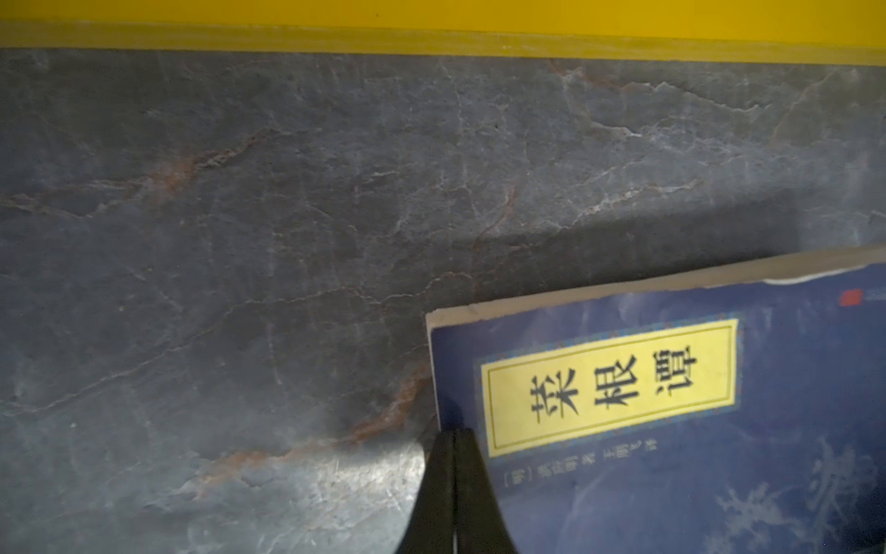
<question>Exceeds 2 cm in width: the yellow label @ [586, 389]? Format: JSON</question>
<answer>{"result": true}</answer>
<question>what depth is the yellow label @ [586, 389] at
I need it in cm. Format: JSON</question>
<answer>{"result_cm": 10.2}</answer>
